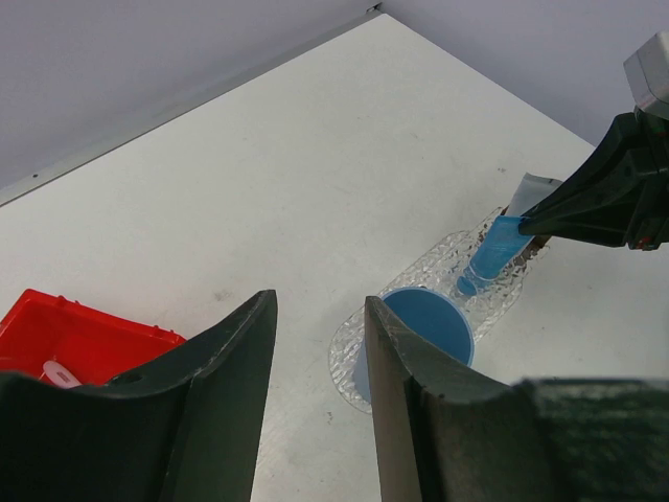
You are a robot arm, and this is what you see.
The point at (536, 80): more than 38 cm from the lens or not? yes
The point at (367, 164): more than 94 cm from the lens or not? no
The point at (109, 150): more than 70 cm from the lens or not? no
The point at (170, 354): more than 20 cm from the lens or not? no
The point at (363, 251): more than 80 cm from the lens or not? no
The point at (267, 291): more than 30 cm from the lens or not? no
